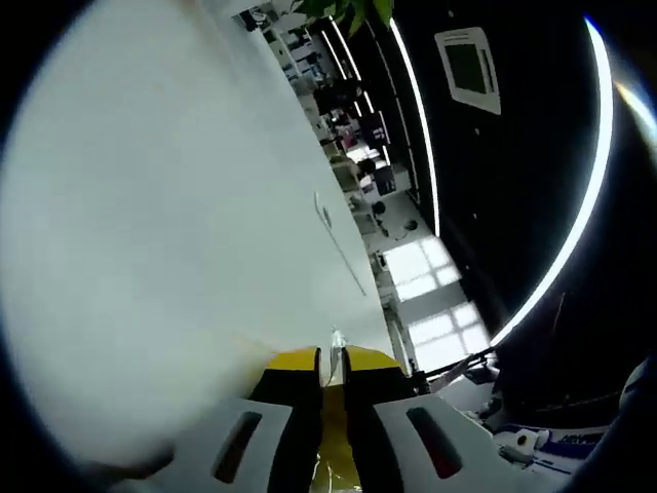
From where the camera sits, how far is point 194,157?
0.319 ft

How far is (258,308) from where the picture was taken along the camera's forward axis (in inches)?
4.62

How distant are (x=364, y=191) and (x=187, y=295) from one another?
398.2 centimetres

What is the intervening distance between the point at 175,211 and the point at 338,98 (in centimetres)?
270.6

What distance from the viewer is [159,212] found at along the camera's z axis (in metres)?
0.068

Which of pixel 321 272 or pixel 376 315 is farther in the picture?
pixel 376 315

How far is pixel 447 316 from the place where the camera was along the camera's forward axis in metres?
4.495

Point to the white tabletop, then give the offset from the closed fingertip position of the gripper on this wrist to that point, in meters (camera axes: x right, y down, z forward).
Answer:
[155,205], offset (-0.070, -0.067, -0.058)

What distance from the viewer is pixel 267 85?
310mm

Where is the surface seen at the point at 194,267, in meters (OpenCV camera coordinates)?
(-0.060, 0.009, 0.081)

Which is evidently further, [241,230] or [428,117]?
[428,117]

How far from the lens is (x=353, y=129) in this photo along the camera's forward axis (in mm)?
3241

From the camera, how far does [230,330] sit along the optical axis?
0.088 m

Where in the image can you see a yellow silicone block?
(331, 457)

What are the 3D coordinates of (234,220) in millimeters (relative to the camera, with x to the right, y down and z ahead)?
(-60, -16, 123)

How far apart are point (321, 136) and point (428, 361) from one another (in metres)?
4.861

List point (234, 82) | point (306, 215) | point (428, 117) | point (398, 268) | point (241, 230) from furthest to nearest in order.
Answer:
point (398, 268)
point (428, 117)
point (306, 215)
point (234, 82)
point (241, 230)

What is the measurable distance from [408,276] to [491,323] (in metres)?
2.529

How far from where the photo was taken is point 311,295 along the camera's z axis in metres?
0.207
